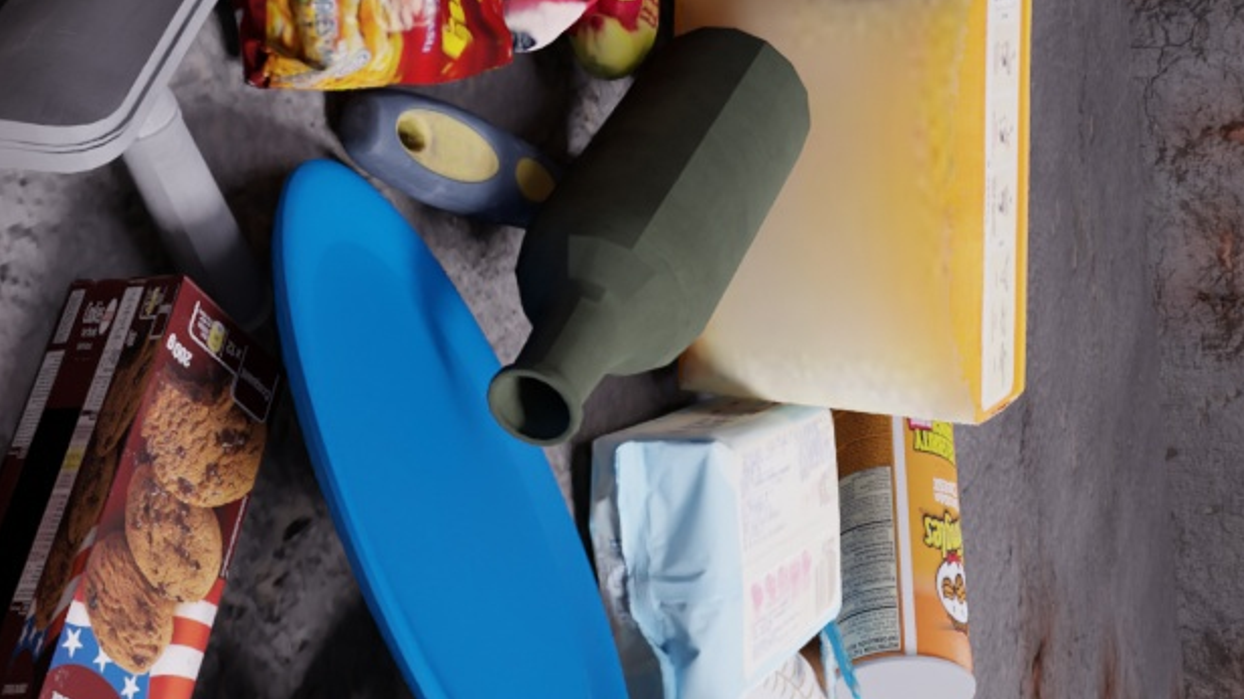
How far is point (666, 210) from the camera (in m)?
0.632
